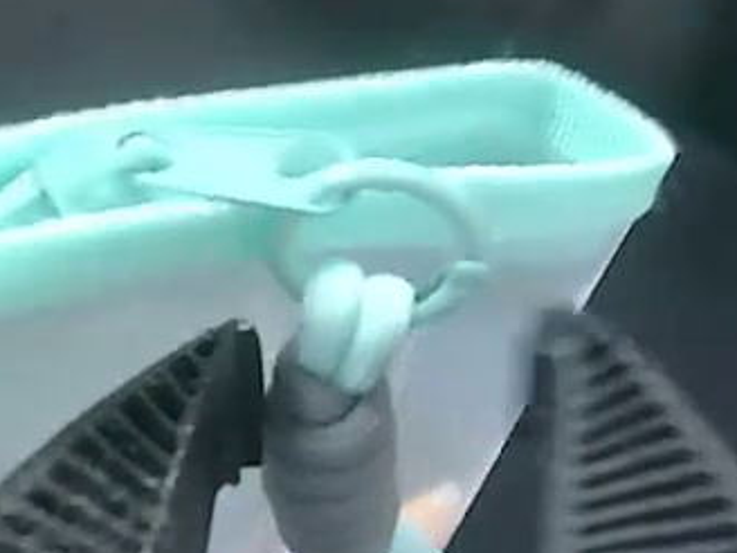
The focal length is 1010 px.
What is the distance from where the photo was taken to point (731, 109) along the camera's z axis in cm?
44.5

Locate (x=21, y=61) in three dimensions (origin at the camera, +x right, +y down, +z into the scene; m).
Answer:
(-0.155, -0.096, 0.450)

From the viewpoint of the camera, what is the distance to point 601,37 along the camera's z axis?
46.9 cm

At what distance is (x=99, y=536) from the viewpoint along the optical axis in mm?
95

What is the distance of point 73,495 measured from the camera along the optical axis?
99mm

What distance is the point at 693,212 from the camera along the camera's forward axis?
42.9 cm

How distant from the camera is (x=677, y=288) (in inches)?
15.86

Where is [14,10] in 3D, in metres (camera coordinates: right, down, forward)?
(-0.167, -0.126, 0.475)

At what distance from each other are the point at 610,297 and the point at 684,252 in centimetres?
4.4

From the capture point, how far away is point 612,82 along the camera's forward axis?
48.0 cm

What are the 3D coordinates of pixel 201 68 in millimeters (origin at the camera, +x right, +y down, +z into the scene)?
(-77, -95, 459)

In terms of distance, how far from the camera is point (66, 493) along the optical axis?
3.93 inches

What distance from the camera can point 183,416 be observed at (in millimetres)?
110
